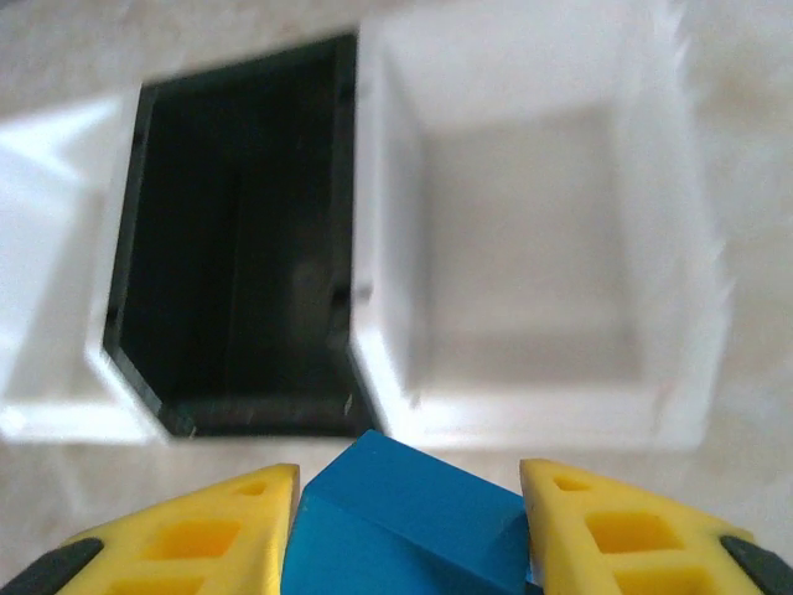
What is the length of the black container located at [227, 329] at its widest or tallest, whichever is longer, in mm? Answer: close to 178 mm
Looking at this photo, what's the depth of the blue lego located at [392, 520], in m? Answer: About 0.076 m from the camera.
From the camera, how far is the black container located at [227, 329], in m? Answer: Roughly 0.286 m.
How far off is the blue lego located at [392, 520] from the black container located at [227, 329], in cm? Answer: Around 23.2 cm, point to point.
